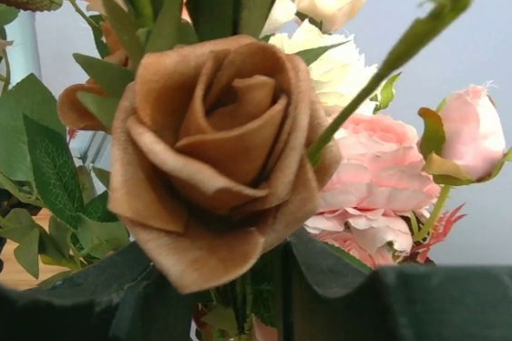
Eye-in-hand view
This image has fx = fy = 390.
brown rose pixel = column 219, row 150
